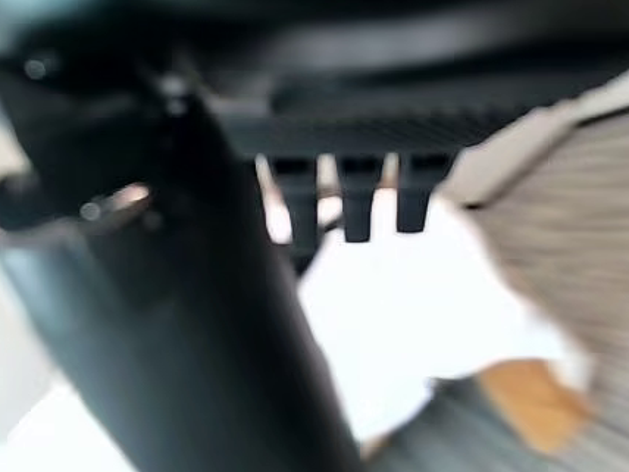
- Tell me if the point at 531,402 is farther away than the point at 206,297.
- yes
- Tell me if the point at 360,169 is farther away than the point at 229,253.
- yes
- Tell me if the point at 601,233 is farther away than the point at 338,84.
- yes
